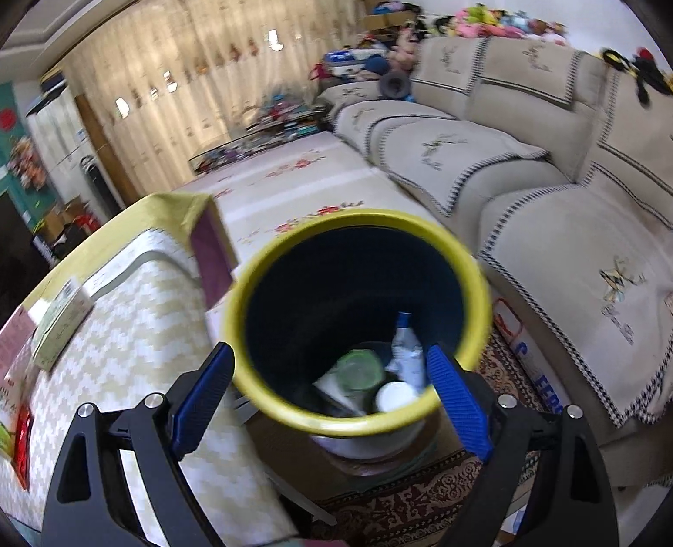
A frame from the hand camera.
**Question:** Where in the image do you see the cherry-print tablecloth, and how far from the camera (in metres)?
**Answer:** Not in this picture

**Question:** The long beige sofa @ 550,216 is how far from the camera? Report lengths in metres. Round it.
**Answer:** 0.53 m

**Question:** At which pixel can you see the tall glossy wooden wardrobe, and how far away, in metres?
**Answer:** No tall glossy wooden wardrobe in view

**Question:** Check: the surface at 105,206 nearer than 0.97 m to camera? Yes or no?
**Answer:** No

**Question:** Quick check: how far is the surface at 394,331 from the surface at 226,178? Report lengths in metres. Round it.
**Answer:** 2.01 m

